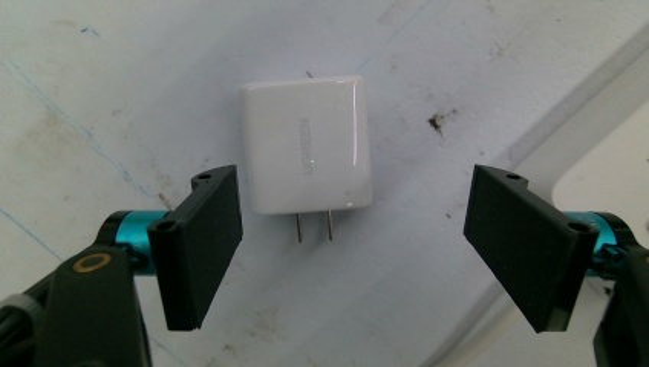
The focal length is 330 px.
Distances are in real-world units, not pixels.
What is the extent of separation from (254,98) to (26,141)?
0.360ft

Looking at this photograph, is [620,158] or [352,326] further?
[352,326]

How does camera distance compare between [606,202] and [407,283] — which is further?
[407,283]

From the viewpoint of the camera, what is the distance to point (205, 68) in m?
0.142

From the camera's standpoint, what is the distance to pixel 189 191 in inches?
5.89

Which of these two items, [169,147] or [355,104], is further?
[169,147]

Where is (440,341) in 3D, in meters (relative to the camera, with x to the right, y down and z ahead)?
(0.057, 0.078, 0.163)

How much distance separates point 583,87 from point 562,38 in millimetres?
24

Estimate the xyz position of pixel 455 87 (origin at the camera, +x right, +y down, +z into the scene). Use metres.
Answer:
(0.057, -0.042, 0.145)

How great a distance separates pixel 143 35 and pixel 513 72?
0.160 metres

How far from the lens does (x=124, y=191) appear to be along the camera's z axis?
0.489 ft

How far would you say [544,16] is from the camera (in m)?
0.140

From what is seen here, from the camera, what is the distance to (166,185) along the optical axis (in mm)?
149

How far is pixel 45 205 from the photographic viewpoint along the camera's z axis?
0.149 metres

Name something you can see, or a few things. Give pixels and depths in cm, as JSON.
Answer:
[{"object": "charger", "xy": [308, 146], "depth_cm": 12.0}]

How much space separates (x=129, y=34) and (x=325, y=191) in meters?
0.107

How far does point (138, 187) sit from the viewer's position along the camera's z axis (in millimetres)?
149

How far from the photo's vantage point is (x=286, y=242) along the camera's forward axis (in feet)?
0.506
